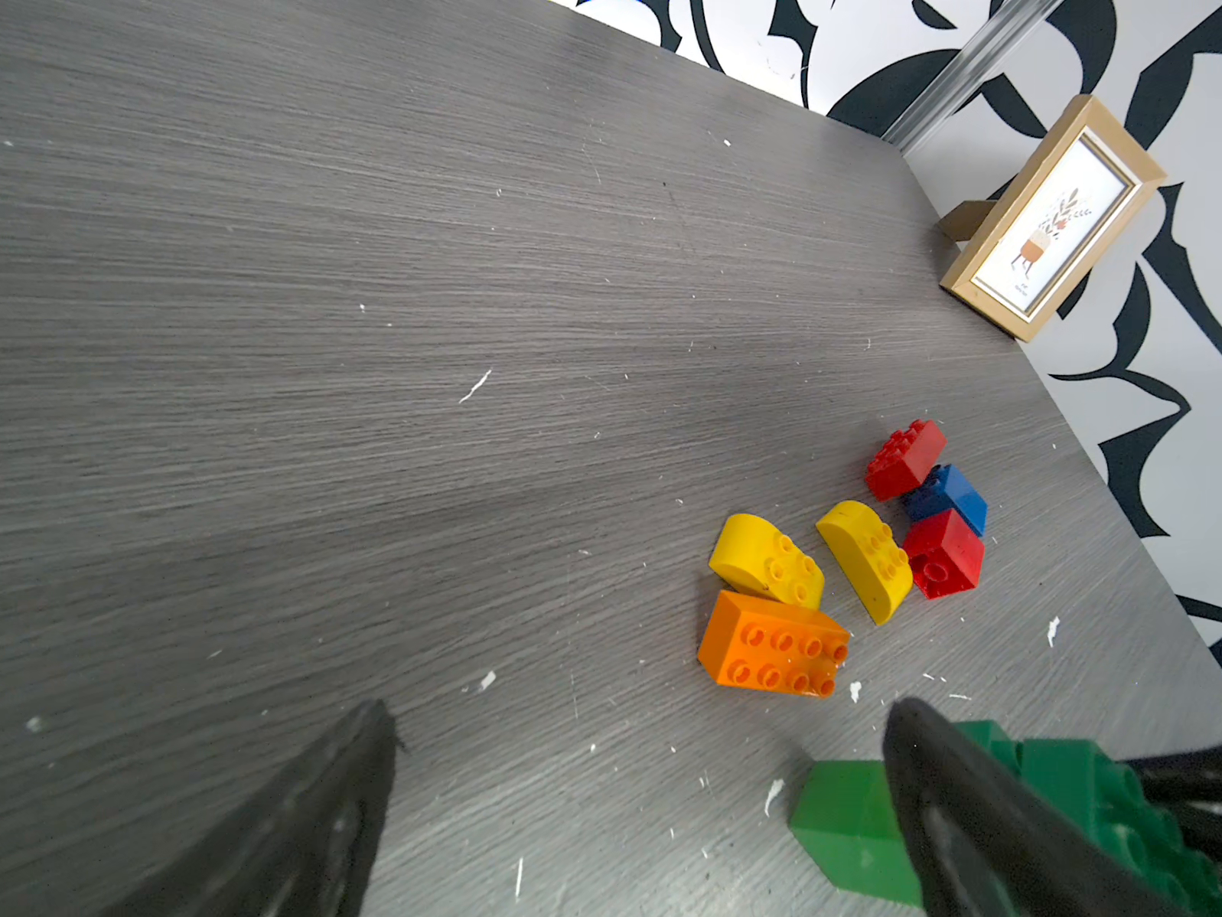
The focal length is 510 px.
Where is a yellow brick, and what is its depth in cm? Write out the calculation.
Pixel: (859, 537)
Opposite edges: (845, 573), (894, 543)
Size in pixels = √((894 − 845)² + (573 − 543)²) = 57 px
Actual size ≈ 3.5 cm
Distance from the camera = focal length × actual size ÷ size in pixels = 510 × 3.5 ÷ 57 = 31.3 cm
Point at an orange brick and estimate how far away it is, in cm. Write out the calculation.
Pixel: (773, 645)
Opposite edges: (706, 634), (841, 662)
Size in pixels = √((841 − 706)² + (662 − 634)²) = 138 px
Actual size ≈ 6.3 cm
Distance from the camera = focal length × actual size ÷ size in pixels = 510 × 6.3 ÷ 138 = 23.3 cm
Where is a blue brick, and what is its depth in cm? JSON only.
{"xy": [946, 492], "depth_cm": 33.6}
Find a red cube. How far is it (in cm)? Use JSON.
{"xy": [941, 546], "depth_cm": 30.9}
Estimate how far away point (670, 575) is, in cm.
24.2
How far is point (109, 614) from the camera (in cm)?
14.5
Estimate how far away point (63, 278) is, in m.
0.17
